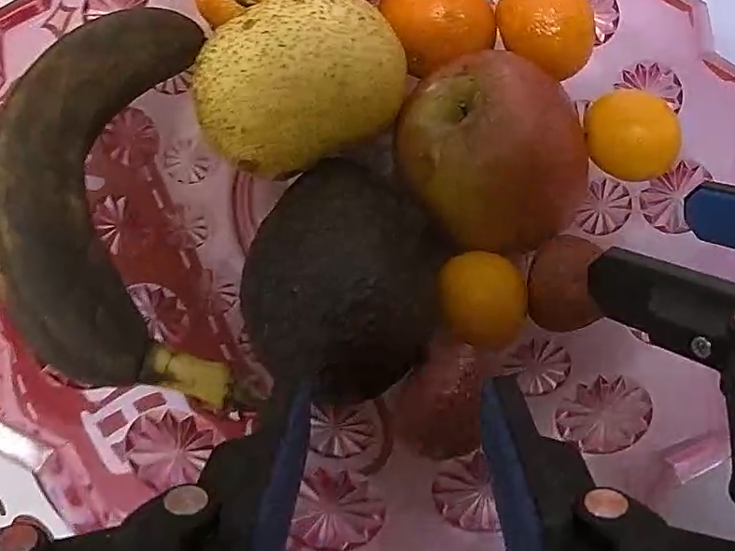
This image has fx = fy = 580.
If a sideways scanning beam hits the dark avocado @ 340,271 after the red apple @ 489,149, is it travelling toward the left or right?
left

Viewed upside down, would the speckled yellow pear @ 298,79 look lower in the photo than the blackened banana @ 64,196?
yes

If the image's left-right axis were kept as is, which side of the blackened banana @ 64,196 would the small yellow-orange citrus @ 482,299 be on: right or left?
right

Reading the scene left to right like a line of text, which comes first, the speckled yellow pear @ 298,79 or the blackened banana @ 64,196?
the blackened banana

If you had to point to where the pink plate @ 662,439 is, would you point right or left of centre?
right

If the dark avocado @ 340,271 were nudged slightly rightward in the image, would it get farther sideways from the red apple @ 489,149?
no

